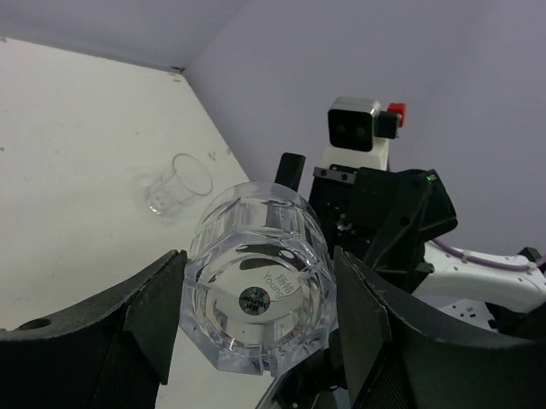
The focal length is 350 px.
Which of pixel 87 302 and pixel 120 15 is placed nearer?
pixel 87 302

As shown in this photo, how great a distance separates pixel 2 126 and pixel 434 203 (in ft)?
1.750

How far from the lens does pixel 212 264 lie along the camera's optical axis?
5.47 inches

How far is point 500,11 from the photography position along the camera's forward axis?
67.3cm

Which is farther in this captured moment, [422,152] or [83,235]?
[422,152]

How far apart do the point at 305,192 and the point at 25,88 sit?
2.011 feet

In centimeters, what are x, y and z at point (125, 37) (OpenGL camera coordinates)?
(-31.9, 36.2, -75.2)

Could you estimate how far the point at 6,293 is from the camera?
36.7cm

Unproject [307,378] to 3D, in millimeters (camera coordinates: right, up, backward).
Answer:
(61, -304, -609)

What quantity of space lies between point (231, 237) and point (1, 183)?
0.426 meters

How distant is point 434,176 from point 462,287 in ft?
0.746

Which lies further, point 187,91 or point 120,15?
point 187,91

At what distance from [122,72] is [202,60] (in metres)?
0.287

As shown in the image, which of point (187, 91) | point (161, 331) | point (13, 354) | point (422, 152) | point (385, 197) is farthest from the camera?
point (187, 91)

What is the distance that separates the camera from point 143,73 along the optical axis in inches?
31.03

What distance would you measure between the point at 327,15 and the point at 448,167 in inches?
17.48

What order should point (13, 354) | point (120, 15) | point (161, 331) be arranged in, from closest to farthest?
point (13, 354) → point (161, 331) → point (120, 15)

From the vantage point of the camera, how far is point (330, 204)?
30.8 cm

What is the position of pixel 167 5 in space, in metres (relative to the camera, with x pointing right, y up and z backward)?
(-0.225, 0.423, -0.740)

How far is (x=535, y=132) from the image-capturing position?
2.251ft

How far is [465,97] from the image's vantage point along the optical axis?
2.378 feet

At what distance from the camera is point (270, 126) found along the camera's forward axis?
0.917m

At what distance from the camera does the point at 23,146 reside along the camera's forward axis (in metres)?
0.471
